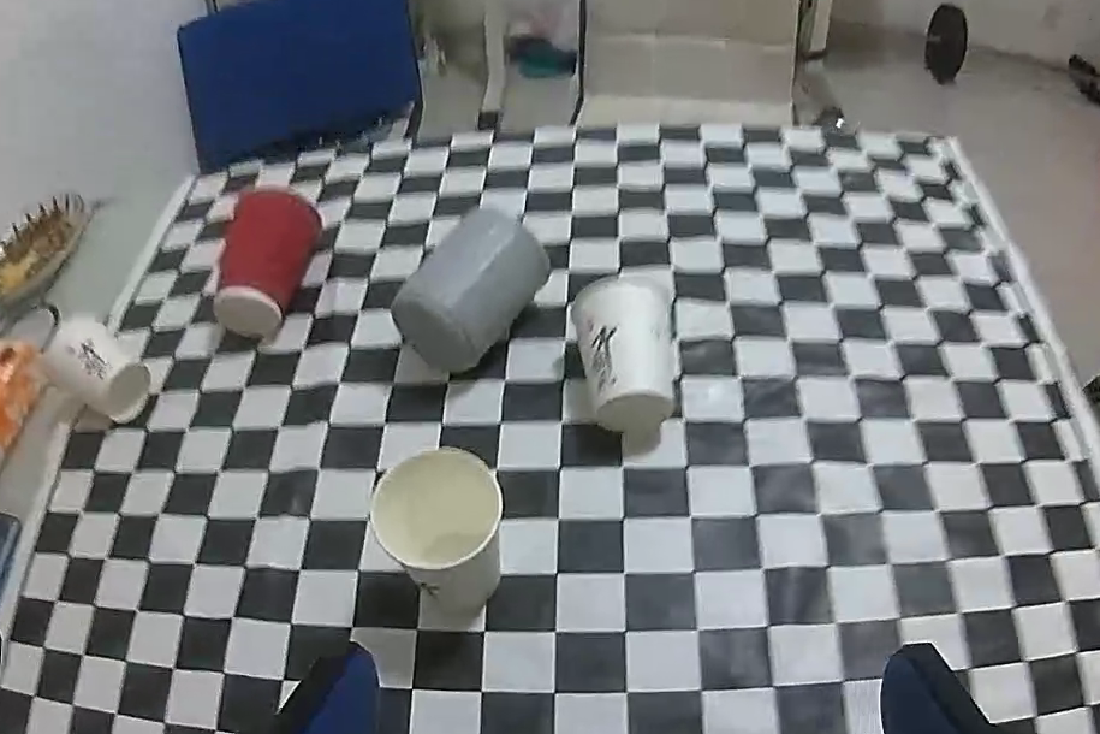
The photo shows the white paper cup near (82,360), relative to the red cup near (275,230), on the left.
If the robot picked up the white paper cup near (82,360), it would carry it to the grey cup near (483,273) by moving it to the right in the frame.
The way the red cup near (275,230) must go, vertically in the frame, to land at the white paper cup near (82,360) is down.
